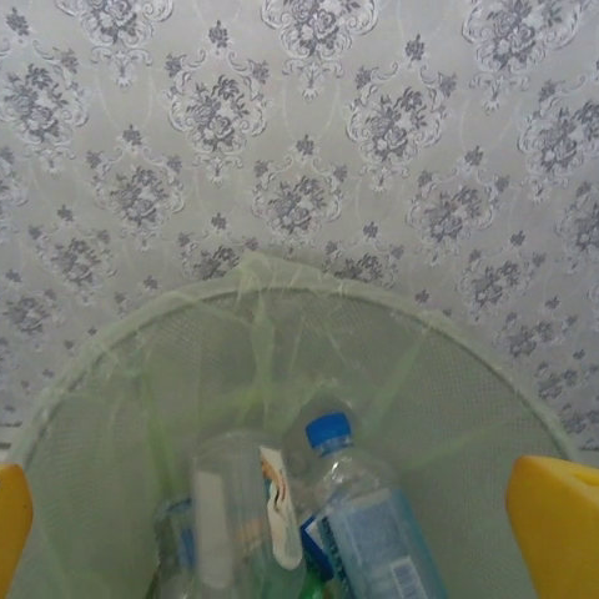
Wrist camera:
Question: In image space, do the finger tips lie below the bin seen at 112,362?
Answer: Yes.

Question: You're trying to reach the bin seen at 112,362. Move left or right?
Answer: From what I can see, left.

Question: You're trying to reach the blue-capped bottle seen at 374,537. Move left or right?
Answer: From what I can see, right.

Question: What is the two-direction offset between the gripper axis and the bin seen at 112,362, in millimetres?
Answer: Shift 81 mm left and 69 mm down.

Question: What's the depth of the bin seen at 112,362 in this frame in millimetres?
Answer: 260 mm.

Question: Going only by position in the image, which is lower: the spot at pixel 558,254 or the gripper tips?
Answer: The gripper tips are lower in the image.

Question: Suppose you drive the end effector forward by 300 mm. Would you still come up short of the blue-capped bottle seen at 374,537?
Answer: No.

